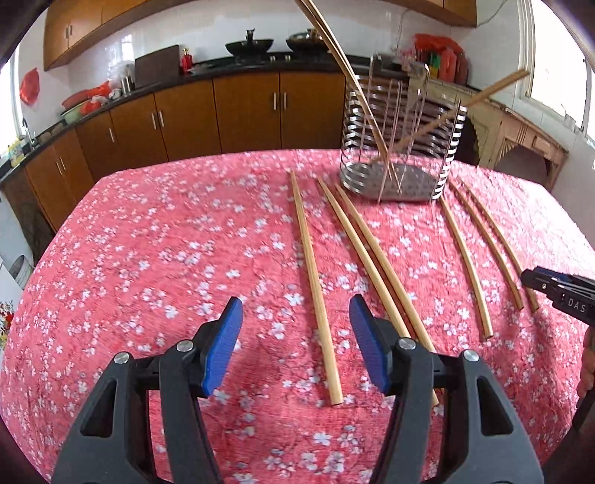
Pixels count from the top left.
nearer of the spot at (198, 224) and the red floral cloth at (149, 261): red floral cloth at (149, 261)
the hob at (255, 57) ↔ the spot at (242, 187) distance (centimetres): 136.5
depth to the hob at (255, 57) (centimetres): 107.6
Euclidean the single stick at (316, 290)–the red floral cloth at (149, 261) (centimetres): 15.3
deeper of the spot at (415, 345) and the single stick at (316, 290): single stick at (316, 290)
